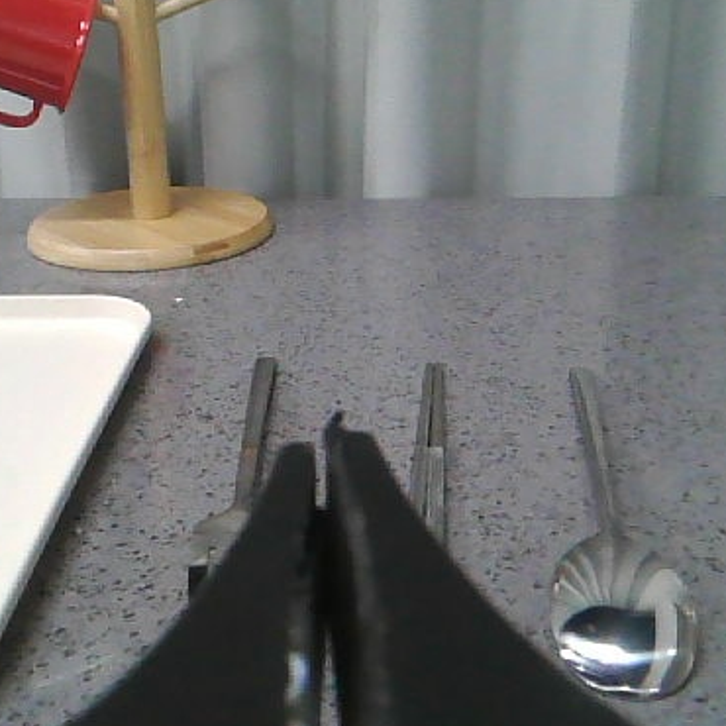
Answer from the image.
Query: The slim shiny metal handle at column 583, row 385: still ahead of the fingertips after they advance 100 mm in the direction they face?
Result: yes
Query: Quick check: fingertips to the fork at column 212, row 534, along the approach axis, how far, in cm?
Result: around 15.0 cm
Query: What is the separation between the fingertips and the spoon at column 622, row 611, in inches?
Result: around 6.8 in
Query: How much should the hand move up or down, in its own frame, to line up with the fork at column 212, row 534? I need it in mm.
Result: down 117 mm
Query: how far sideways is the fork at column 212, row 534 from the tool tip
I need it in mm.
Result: left 34 mm
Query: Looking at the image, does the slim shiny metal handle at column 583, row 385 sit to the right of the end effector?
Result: yes
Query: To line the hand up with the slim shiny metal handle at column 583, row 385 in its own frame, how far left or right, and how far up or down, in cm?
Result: right 10.6 cm / down 12.0 cm
